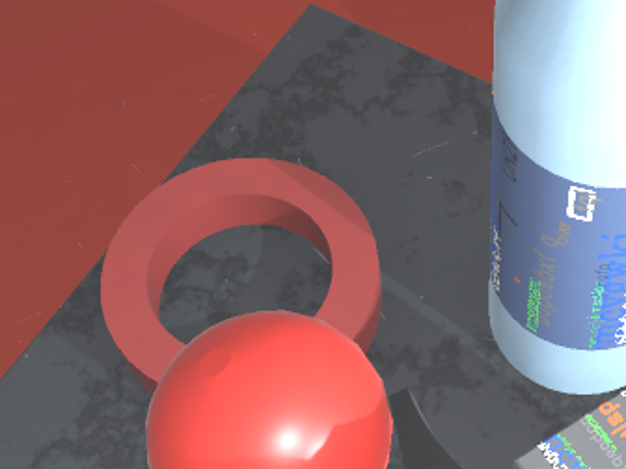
depth order the point at column 235, row 133 vs the point at column 177, row 134 - farther: point at column 177, row 134
sensor-to-point at column 280, row 226 distance (cm): 56.7
the point at column 6, row 86 camera distance (cm): 160.5
the point at column 556, row 93/the point at column 159, row 162 farther from lens: point at column 159, row 162
camera depth of the point at column 53, row 443 (cm): 52.6
the point at column 556, row 93 distance from the point at column 6, row 86 (cm): 132.8
3D dist the point at column 280, row 226 to the point at column 53, row 443 (cm): 13.2
